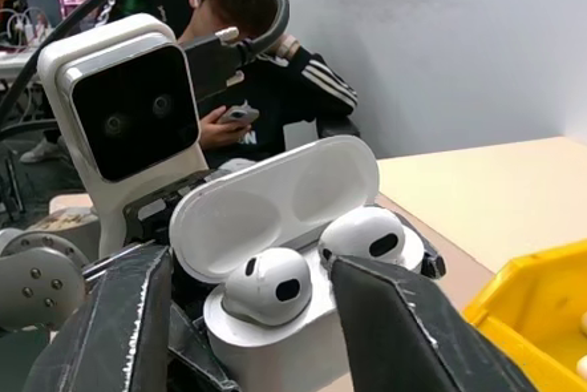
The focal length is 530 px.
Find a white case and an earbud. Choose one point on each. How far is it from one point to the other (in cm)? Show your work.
White case: at (276, 203), depth ≈ 12.4 cm
Earbud: at (268, 291), depth ≈ 11.4 cm
Offset in the image plane ≈ 2.0 cm
Depth offset = 12.4 - 11.4 = 1.0 cm
Distance = sqrt(offset in the image plane^2 + depth offset^2) = sqrt(2.0^2 + 1.0^2) = 2.2 cm
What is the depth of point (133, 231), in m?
0.187
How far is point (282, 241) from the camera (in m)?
0.127
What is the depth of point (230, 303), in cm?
12.0
